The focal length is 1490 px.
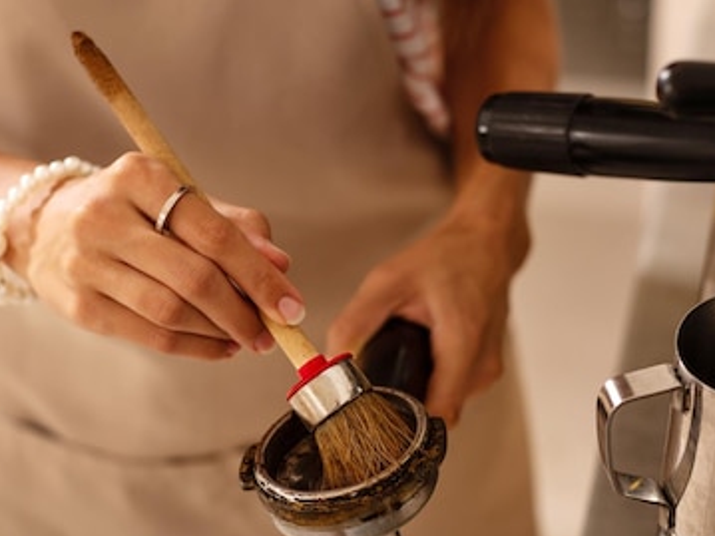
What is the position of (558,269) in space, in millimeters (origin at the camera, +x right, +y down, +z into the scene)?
(336, 3, 2482)

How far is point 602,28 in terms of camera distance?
2251 millimetres

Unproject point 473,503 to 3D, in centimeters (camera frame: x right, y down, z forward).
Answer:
(9, 18, 117)

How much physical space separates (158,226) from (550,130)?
0.21 m

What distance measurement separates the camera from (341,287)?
1086mm

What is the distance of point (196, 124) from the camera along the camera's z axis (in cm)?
99

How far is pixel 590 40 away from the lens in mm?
2257

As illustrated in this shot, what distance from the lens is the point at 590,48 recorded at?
2.26m

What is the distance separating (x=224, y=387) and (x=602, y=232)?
154 centimetres

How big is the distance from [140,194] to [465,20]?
1.28 ft

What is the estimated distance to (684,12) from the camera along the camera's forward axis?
2018mm

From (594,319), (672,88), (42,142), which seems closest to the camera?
(672,88)

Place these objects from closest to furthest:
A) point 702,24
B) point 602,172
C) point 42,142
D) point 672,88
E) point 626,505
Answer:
1. point 672,88
2. point 602,172
3. point 626,505
4. point 42,142
5. point 702,24

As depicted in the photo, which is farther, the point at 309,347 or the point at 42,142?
the point at 42,142

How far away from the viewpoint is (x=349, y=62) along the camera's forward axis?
1.01 meters

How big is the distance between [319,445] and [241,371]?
1.27 ft

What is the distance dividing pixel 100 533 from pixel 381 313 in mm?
356

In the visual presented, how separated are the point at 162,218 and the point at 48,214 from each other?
0.29ft

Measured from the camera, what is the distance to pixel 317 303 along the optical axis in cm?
108

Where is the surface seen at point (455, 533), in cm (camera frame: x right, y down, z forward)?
(8, 21, 116)

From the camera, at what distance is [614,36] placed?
225cm

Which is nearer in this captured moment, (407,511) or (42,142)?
(407,511)

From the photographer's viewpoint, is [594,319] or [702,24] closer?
[702,24]
